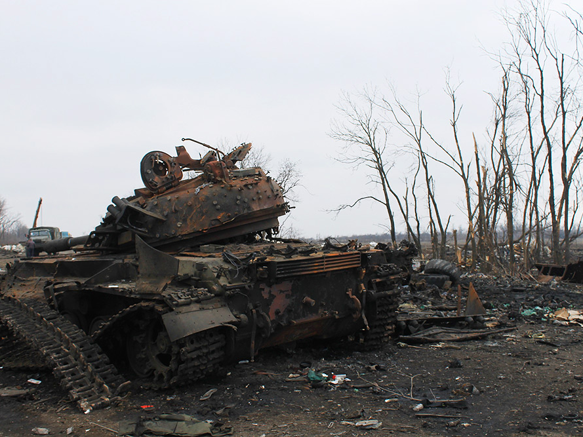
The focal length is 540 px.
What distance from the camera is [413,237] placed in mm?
22822

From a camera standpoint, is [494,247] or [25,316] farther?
[494,247]

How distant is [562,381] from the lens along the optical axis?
6.24m

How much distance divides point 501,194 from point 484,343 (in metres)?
15.7

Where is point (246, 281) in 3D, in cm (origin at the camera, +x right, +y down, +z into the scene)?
(-52, 74, 638)

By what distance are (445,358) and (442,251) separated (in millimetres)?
16646

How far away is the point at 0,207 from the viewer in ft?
223

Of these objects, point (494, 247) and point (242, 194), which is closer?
point (242, 194)

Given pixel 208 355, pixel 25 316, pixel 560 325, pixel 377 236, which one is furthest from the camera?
pixel 377 236

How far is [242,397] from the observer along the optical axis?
5.87m

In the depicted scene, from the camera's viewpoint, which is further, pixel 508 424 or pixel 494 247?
pixel 494 247

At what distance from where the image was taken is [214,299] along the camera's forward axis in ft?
19.9

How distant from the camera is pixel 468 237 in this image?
23.7m

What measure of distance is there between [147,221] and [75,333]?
1772 millimetres

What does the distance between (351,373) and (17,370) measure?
457cm

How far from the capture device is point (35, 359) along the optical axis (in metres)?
7.22

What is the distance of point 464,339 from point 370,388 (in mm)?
3426

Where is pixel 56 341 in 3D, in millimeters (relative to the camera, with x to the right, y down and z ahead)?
(-2777, 1454, 6417)

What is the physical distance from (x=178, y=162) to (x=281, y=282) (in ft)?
8.98

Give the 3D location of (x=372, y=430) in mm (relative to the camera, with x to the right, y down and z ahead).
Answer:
(712, 1863, 4775)

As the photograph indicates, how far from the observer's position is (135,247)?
771 centimetres

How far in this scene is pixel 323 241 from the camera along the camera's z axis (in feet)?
27.9

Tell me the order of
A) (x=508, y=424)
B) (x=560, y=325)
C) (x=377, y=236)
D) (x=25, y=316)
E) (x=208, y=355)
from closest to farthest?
1. (x=508, y=424)
2. (x=208, y=355)
3. (x=25, y=316)
4. (x=560, y=325)
5. (x=377, y=236)
